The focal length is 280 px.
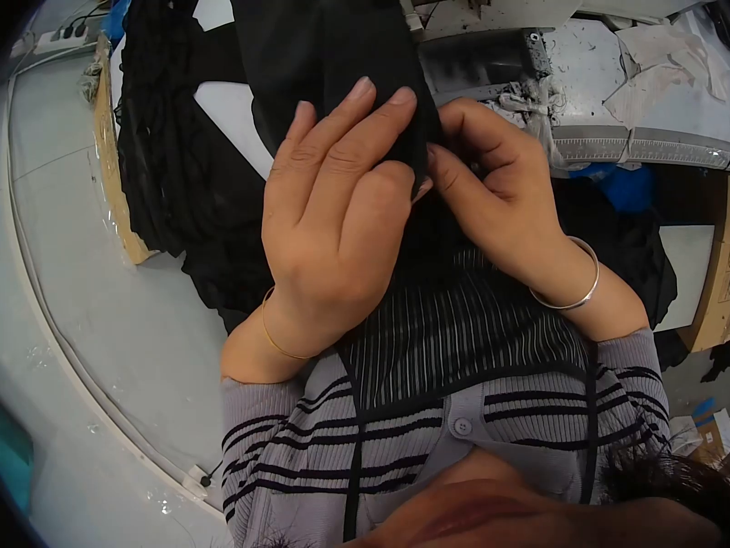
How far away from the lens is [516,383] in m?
0.170

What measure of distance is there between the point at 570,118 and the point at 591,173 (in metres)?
0.705

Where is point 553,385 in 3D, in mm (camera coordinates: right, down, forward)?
(136, 82, 159)

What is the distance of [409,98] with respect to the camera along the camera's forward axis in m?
0.116

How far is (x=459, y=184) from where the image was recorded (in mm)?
144

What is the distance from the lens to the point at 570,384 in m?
0.157

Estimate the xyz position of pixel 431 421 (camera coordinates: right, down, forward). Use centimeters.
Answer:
(4.4, 9.8, 16.6)

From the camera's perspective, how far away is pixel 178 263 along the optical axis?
65.8 centimetres

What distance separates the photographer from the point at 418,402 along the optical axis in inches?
7.00

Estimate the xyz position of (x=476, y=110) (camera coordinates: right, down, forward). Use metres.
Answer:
(0.057, -0.085, 0.120)

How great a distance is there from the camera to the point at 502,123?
11.8 cm

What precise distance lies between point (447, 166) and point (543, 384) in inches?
6.45

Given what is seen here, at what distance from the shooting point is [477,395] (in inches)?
6.64

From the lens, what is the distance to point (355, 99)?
0.378 feet
